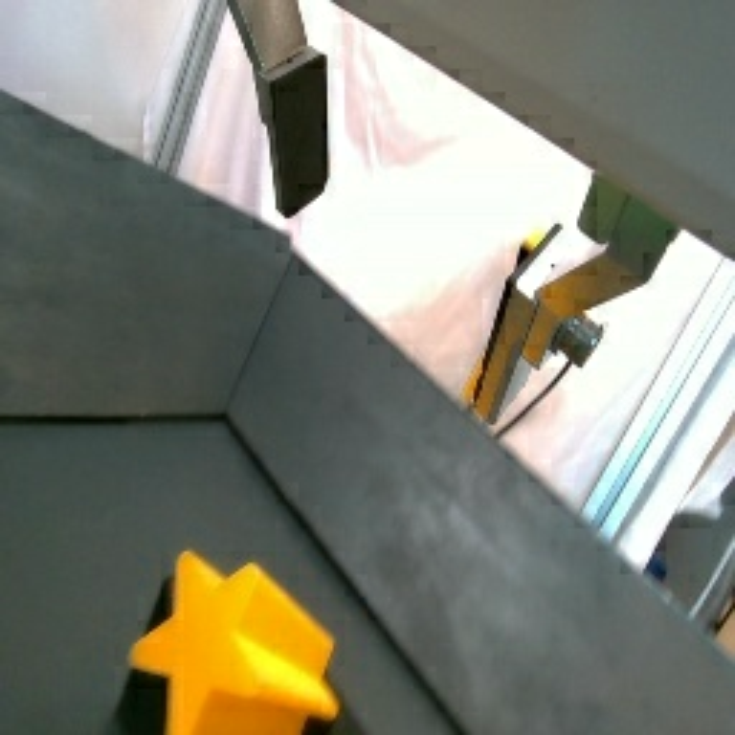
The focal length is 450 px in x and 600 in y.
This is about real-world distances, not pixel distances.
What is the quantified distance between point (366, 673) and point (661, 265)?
1.544ft

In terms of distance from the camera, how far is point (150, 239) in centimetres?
47.0

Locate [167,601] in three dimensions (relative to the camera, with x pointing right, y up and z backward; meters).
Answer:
(-0.099, -0.090, -0.231)

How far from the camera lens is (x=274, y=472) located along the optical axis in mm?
494

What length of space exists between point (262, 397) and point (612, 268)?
0.480 meters

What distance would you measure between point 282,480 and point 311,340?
15.0 cm

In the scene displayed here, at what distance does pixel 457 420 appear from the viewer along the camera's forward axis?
518 mm

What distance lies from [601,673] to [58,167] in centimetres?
58.8

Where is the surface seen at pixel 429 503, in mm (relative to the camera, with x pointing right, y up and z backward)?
(74, -104, -470)

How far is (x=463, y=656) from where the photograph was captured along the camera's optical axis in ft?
1.312

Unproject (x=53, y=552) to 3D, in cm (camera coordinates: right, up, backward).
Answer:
(-20.4, -9.1, -29.7)

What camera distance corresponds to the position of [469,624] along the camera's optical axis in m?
0.412

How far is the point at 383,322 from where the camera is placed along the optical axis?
0.684m

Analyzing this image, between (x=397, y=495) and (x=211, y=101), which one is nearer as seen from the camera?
(x=397, y=495)

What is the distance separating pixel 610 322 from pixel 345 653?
0.420 metres

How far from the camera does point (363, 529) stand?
458mm

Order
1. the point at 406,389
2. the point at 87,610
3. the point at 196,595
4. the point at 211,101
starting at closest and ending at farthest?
the point at 196,595, the point at 87,610, the point at 406,389, the point at 211,101

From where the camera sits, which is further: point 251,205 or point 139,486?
point 251,205

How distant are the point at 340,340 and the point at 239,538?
236 mm

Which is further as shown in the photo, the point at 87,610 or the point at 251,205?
the point at 251,205

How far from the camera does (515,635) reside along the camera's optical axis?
1.333ft

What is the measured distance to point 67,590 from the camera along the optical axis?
0.934 ft

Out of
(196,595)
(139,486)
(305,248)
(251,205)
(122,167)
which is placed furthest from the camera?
(251,205)
